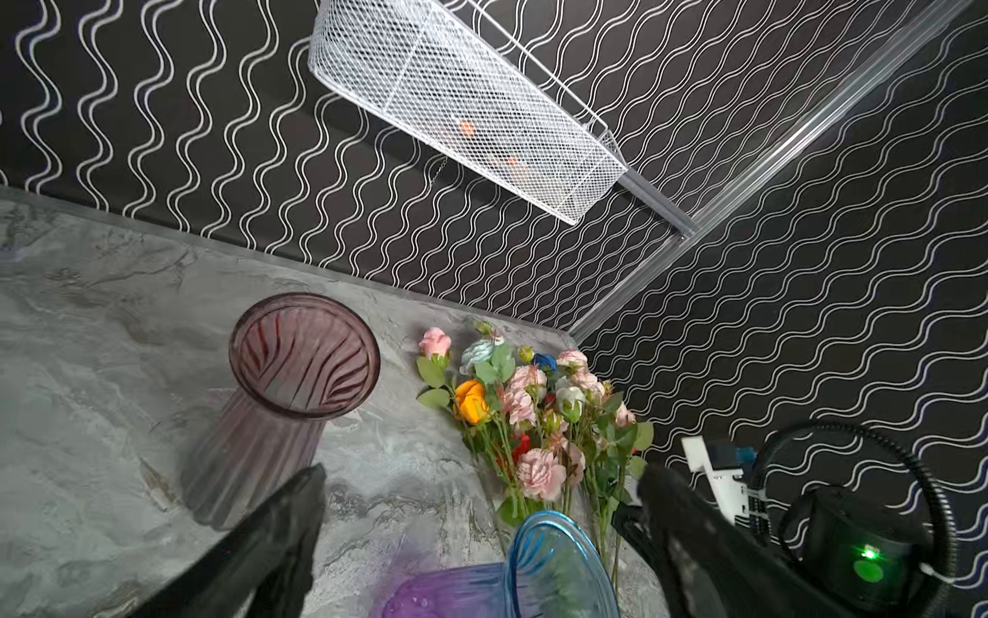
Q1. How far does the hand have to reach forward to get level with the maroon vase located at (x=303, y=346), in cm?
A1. 16.1 cm.

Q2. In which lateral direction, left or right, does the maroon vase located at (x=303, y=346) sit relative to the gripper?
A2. Left.

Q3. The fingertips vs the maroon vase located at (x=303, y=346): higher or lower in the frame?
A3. Lower.

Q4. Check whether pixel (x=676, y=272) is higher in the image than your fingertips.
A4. Yes.

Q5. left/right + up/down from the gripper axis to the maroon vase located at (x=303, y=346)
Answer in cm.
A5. Left: 14.3 cm; down: 6.9 cm.

